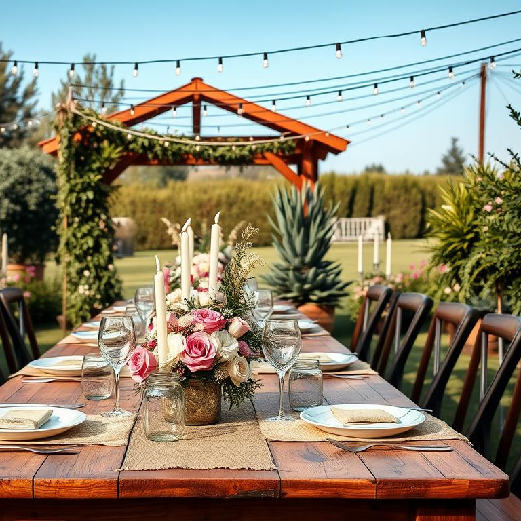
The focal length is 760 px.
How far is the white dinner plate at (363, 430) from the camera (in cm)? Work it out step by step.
Endpoints: (300, 418), (425, 418)
True size ≈ 28.3 cm
Size in pixels = 425 − 300 = 125 px
Depth = focal length × true size ÷ size in pixels = 760 × 28.3 ÷ 125 = 172.1 cm
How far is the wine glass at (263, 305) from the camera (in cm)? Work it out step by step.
Endpoints: (264, 289), (262, 321)
True size ≈ 13.1 cm
Size in pixels = √((264 − 262)² + (321 − 289)²) = 32 px
Depth = focal length × true size ÷ size in pixels = 760 × 13.1 ÷ 32 = 311.1 cm
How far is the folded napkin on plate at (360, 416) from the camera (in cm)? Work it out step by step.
Endpoints: (332, 415), (397, 418)
True size ≈ 15.1 cm
Size in pixels = √((397 − 332)² + (418 − 415)²) = 65 px
Depth = focal length × true size ÷ size in pixels = 760 × 15.1 ÷ 65 = 176.6 cm
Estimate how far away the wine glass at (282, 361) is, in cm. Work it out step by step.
Endpoints: (281, 319), (281, 421)
True size ≈ 24.9 cm
Size in pixels = 421 − 319 = 102 px
Depth = focal length × true size ÷ size in pixels = 760 × 24.9 ÷ 102 = 185.5 cm
